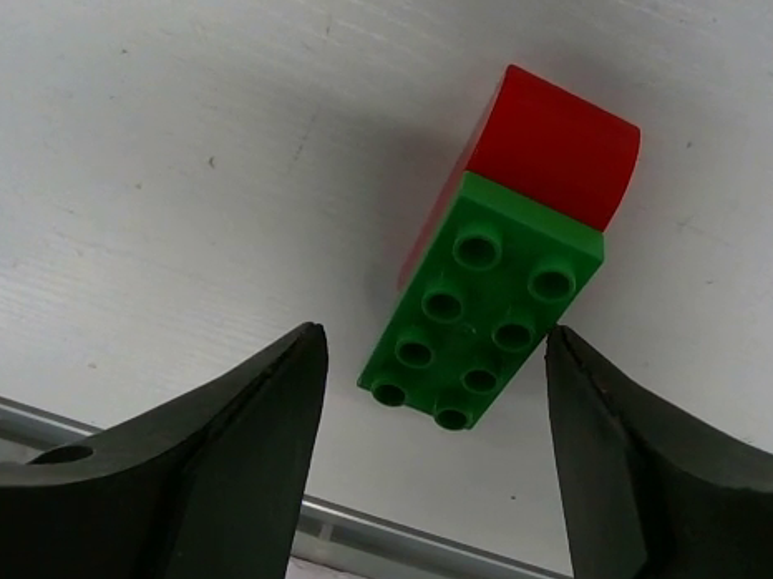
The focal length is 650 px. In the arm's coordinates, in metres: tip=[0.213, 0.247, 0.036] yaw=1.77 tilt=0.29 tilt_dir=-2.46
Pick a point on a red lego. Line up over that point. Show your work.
Red lego: at (546, 143)
Where the gripper would land: (435, 341)
Offset right in the image ~ 0.021 m
Offset up in the image ~ 0.046 m
Image right, in the arm's axes = (cos(yaw), sin(yaw)) = (cos(1.77), sin(1.77)) = (-0.198, 0.980)
Image up, in the arm's axes = (-sin(yaw), cos(yaw)) = (-0.980, -0.198)
Move = offset right * image right + offset up * image up = 0.021 * (-0.198, 0.980) + 0.046 * (-0.980, -0.198) = (-0.049, 0.011) m
Goal = tip + move = (0.213, 0.247) + (-0.049, 0.011) = (0.164, 0.258) m
Distance to move = sqrt((-0.049)**2 + 0.011**2) = 0.050 m
Lined up before the move (within 0.02 m)? 0.050 >= 0.02, so no
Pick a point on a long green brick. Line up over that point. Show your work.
Long green brick: at (505, 266)
Where the gripper would land: (435, 341)
Offset right in the image ~ 0.015 m
Offset up in the image ~ 0.025 m
Image right, in the arm's axes = (cos(yaw), sin(yaw)) = (cos(1.77), sin(1.77)) = (-0.198, 0.980)
Image up, in the arm's axes = (-sin(yaw), cos(yaw)) = (-0.980, -0.198)
Move = offset right * image right + offset up * image up = 0.015 * (-0.198, 0.980) + 0.025 * (-0.980, -0.198) = (-0.027, 0.010) m
Goal = tip + move = (0.213, 0.247) + (-0.027, 0.010) = (0.186, 0.257) m
Distance to move = sqrt((-0.027)**2 + 0.010**2) = 0.029 m
Lined up before the move (within 0.02 m)? 0.029 >= 0.02, so no
